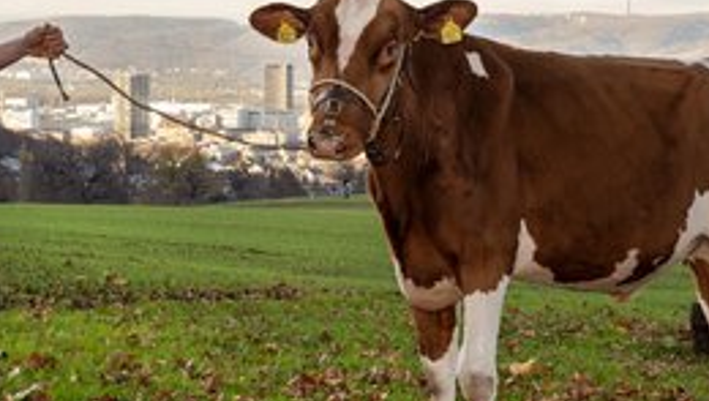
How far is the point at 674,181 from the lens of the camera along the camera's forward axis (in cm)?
965

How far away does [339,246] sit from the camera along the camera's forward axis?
1994 inches

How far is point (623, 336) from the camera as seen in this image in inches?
871

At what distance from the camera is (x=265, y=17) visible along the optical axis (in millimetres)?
8700

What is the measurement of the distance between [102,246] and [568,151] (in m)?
35.2

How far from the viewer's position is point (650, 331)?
909 inches

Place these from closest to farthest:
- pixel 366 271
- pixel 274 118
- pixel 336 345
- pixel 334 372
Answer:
pixel 334 372
pixel 336 345
pixel 274 118
pixel 366 271

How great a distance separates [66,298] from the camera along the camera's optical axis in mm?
27150

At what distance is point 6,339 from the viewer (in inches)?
610

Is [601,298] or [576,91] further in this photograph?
[601,298]

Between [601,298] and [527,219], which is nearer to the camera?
[527,219]

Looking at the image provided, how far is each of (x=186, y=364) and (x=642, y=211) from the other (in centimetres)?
596

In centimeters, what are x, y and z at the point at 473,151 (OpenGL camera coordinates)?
(72, 30, -883)

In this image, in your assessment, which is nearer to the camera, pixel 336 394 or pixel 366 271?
pixel 336 394

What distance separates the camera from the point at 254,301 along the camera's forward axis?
88.9 feet

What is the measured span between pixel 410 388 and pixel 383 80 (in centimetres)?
564

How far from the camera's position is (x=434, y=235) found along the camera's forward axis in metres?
8.80

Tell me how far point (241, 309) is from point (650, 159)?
1562 centimetres

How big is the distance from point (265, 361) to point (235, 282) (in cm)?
1662

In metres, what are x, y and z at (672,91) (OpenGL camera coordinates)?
(2.18, 0.75, -9.87)

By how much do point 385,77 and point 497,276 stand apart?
1.37 metres

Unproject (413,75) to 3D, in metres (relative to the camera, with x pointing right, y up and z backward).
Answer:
(0.35, 0.75, -8.76)

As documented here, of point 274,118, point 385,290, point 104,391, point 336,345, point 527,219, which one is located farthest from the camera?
point 385,290
